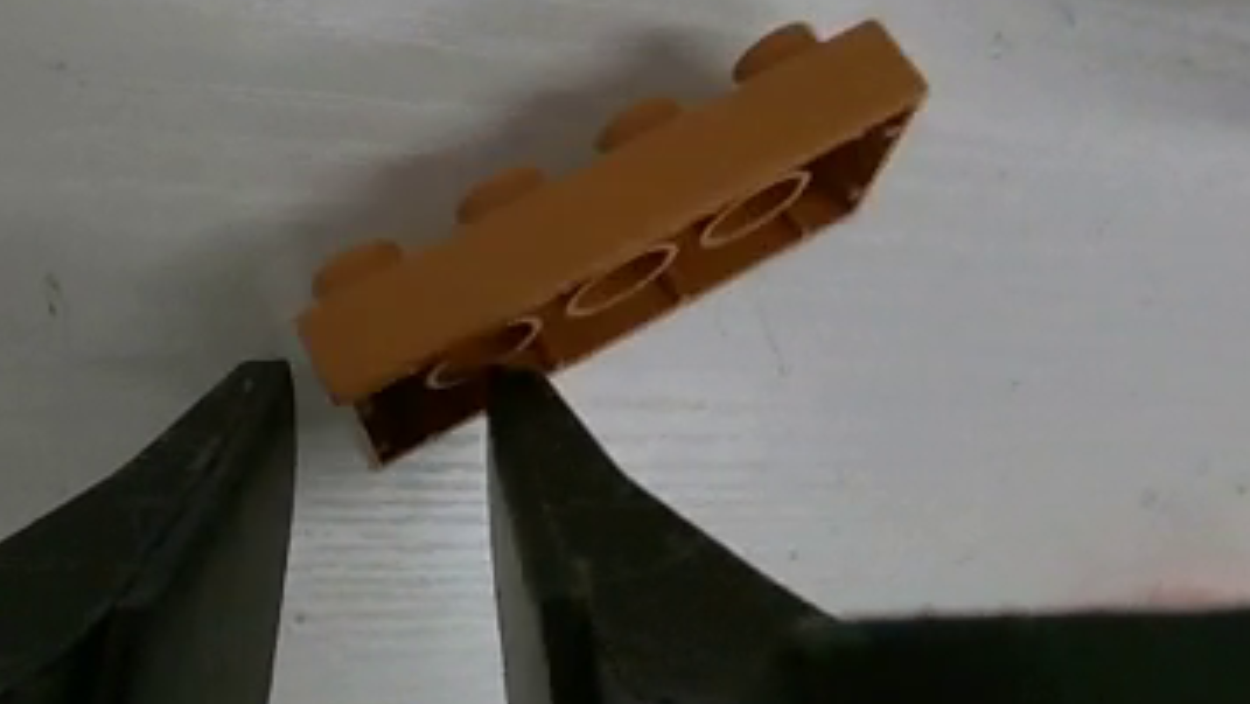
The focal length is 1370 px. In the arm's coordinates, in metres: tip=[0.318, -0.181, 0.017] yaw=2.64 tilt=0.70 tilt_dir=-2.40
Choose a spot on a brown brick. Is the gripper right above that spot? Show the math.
Brown brick: at (617, 243)
Where the gripper would land: (380, 392)
Offset right in the image ≈ 0.018 m
Offset up in the image ≈ 0.020 m
Image right, in the arm's axes = (cos(yaw), sin(yaw)) = (cos(2.64), sin(2.64)) = (-0.877, 0.481)
Image up, in the arm's axes = (-sin(yaw), cos(yaw)) = (-0.481, -0.877)
Move = offset right × image right + offset up × image up = 0.018 × (-0.877, 0.481) + 0.020 × (-0.481, -0.877) = (-0.025, -0.009) m
Target = tip + move = (0.318, -0.181) + (-0.025, -0.009) = (0.293, -0.190) m
Length of the move = √((-0.025)² + (-0.009)²) = 0.027 m
Lined up (within 0.02 m)? 0.027 ≥ 0.02, so no
